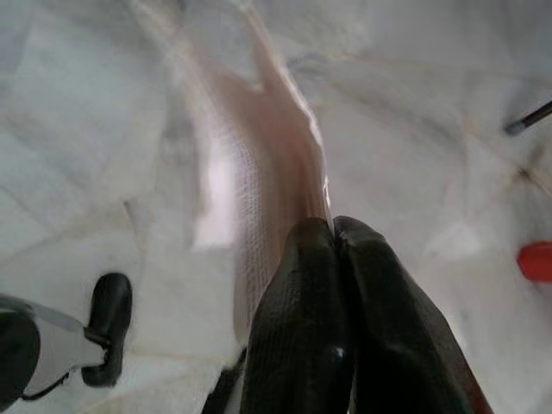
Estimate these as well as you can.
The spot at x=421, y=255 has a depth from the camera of 662 mm.
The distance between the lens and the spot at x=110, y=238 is 634 mm.
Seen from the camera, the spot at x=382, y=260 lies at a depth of 68 mm.
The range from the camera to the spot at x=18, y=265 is 620 mm.
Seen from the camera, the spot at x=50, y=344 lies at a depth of 368 mm.
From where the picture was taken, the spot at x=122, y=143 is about 664 mm away.
